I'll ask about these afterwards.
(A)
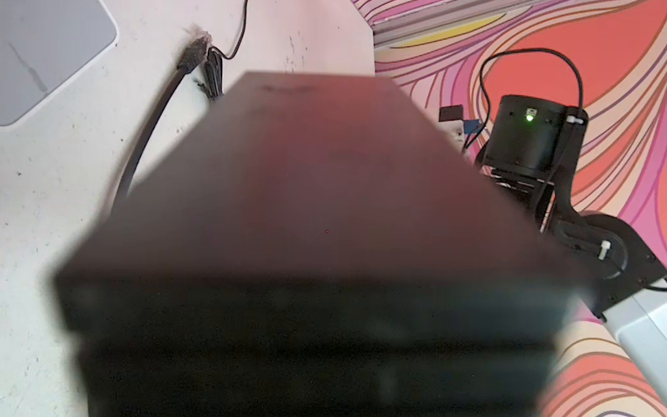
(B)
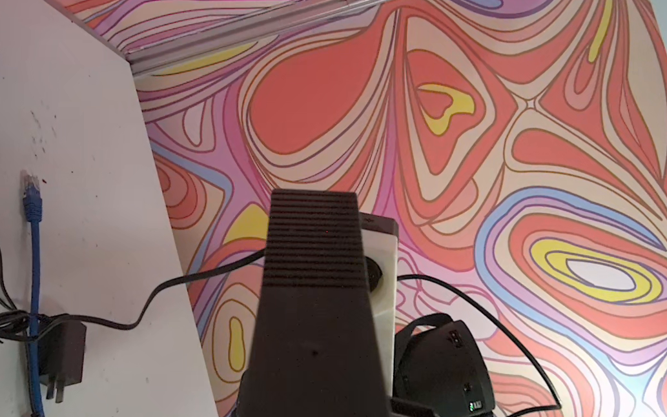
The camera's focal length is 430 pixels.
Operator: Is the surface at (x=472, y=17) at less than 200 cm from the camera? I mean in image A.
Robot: yes
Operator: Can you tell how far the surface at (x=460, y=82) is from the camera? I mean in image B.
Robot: Roughly 81.2 cm from the viewpoint.
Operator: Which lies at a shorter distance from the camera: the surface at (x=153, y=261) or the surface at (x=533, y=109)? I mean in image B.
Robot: Going with the surface at (x=153, y=261).
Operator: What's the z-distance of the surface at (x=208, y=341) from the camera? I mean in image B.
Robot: The camera is 79.9 cm from the surface at (x=208, y=341).
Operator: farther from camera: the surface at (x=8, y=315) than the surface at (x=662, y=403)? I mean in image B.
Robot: no
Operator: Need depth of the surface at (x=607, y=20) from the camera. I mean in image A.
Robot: The surface at (x=607, y=20) sits about 71.4 cm away.
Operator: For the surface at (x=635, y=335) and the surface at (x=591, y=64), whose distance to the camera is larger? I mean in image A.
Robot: Probably the surface at (x=591, y=64).
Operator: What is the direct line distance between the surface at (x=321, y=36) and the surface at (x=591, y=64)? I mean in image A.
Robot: roughly 44.1 cm
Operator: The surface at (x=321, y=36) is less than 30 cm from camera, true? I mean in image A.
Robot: no
